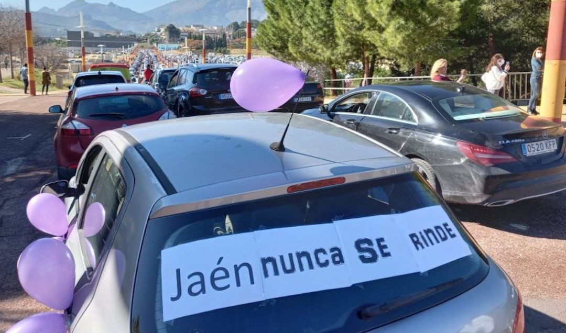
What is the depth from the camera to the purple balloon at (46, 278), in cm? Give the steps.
Edges: (55, 237), (55, 309)
Physical span across the view ~ 33.1 cm
Span in pixels = 309 - 237 = 72 px
Focal length ~ 530 px
Distance = focal length * physical span / span in pixels = 530 * 33.1 / 72 = 243.7 cm
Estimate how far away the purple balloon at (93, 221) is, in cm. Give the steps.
Edges: (97, 202), (91, 236)
Physical span across the view ~ 17.6 cm
Span in pixels = sqrt((97 - 91)**2 + (236 - 202)**2) = 35 px
Distance = focal length * physical span / span in pixels = 530 * 17.6 / 35 = 266.5 cm
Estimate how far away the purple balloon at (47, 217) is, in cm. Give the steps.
Edges: (48, 193), (48, 234)
Physical span across the view ~ 25.5 cm
Span in pixels = 234 - 193 = 41 px
Distance = focal length * physical span / span in pixels = 530 * 25.5 / 41 = 329.6 cm
